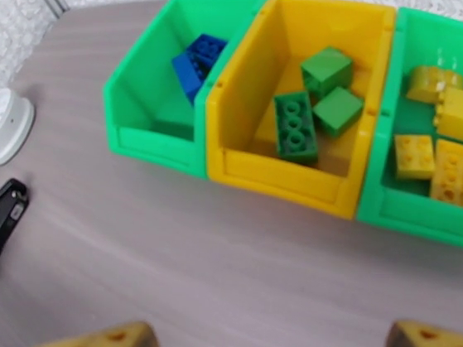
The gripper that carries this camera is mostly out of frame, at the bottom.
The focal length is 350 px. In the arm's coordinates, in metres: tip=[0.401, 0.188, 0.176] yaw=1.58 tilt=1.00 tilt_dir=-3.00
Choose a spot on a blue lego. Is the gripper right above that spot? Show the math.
Blue lego: at (190, 70)
Going straight down, the gripper lands at: (325, 343)
Gap right in the image ≈ -0.116 m
Gap up in the image ≈ 0.254 m
Image right, in the arm's axes = (cos(yaw), sin(yaw)) = (cos(1.58), sin(1.58)) = (-0.009, 1.000)
Image up, in the arm's axes = (-sin(yaw), cos(yaw)) = (-1.000, -0.009)
Move = gap right × image right + gap up × image up = -0.116 × (-0.009, 1.000) + 0.254 × (-1.000, -0.009) = (-0.253, -0.118) m
Goal = tip + move = (0.401, 0.188) + (-0.253, -0.118) = (0.148, 0.070) m
Length of the move = √((-0.253)² + (-0.118)²) = 0.279 m
Lined up (within 0.02 m)? 0.279 ≥ 0.02, so no
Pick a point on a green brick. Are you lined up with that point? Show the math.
Green brick: at (339, 109)
Going straight down, the gripper lands at: (325, 343)
Gap right in the image ≈ 0.026 m
Gap up in the image ≈ 0.190 m
Image right, in the arm's axes = (cos(yaw), sin(yaw)) = (cos(1.58), sin(1.58)) = (-0.009, 1.000)
Image up, in the arm's axes = (-sin(yaw), cos(yaw)) = (-1.000, -0.009)
Move = gap right × image right + gap up × image up = 0.026 × (-0.009, 1.000) + 0.190 × (-1.000, -0.009) = (-0.190, 0.024) m
Goal = tip + move = (0.401, 0.188) + (-0.190, 0.024) = (0.211, 0.212) m
Length of the move = √((-0.190)² + 0.024²) = 0.192 m
Lined up (within 0.02 m)? 0.192 ≥ 0.02, so no
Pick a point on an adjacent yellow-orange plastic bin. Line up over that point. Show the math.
Adjacent yellow-orange plastic bin: at (295, 27)
Going straight down, the gripper lands at: (325, 343)
Gap right in the image ≈ -0.004 m
Gap up in the image ≈ 0.279 m
Image right, in the arm's axes = (cos(yaw), sin(yaw)) = (cos(1.58), sin(1.58)) = (-0.009, 1.000)
Image up, in the arm's axes = (-sin(yaw), cos(yaw)) = (-1.000, -0.009)
Move = gap right × image right + gap up × image up = -0.004 × (-0.009, 1.000) + 0.279 × (-1.000, -0.009) = (-0.279, -0.007) m
Goal = tip + move = (0.401, 0.188) + (-0.279, -0.007) = (0.122, 0.181) m
Length of the move = √((-0.279)² + (-0.007)²) = 0.279 m
Lined up already (within 0.02 m)? 0.279 ≥ 0.02, so no
